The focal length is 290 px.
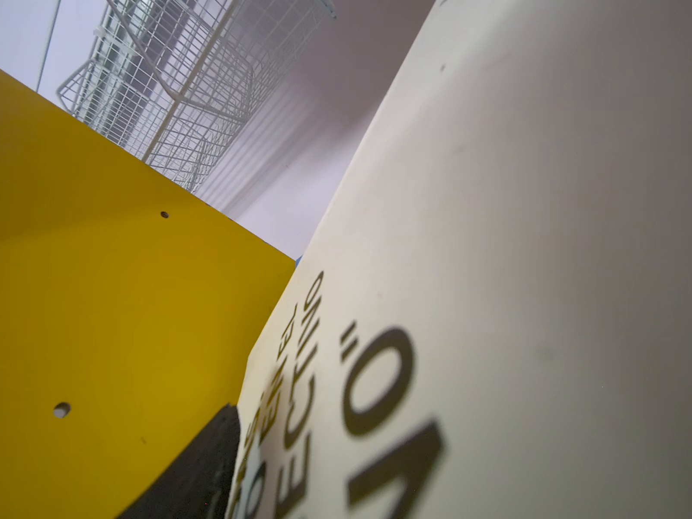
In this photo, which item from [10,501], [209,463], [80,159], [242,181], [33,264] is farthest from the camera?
[242,181]

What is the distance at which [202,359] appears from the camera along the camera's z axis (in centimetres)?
18.4

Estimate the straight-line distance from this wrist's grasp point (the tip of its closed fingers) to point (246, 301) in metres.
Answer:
0.15

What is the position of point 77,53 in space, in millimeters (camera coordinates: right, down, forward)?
(-275, -197, 278)

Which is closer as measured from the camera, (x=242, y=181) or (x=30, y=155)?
(x=30, y=155)

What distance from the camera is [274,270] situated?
273 mm

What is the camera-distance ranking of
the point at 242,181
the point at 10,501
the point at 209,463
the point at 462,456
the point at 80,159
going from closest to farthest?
the point at 462,456 → the point at 209,463 → the point at 10,501 → the point at 80,159 → the point at 242,181

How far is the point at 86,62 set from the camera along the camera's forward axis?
280 mm

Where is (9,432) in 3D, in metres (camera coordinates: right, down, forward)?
(-0.135, 0.065, 0.112)

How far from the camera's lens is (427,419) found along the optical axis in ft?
0.18

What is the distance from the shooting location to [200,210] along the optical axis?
0.24m

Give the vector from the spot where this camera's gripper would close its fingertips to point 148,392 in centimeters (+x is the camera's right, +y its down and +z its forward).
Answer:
(-10.1, 1.9, 5.8)

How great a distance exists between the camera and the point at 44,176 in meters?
0.16

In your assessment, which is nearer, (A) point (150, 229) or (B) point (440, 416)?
(B) point (440, 416)

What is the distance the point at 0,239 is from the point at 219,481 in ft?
0.52

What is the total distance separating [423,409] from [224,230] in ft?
0.76

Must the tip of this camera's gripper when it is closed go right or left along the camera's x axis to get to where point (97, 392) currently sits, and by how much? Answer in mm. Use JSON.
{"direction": "left", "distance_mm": 115}

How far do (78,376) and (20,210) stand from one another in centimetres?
8.8

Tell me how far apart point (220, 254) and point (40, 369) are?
123 millimetres

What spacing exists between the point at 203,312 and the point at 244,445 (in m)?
0.10

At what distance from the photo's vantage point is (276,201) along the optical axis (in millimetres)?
473

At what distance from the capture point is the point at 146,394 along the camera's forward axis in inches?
6.01

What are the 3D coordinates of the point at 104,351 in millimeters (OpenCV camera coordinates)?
(-125, 45, 146)

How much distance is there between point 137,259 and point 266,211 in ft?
1.03

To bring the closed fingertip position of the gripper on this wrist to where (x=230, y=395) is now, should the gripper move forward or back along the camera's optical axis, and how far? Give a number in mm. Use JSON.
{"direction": "forward", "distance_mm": 91}

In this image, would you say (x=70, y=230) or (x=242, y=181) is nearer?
(x=70, y=230)

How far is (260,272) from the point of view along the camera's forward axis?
258 mm
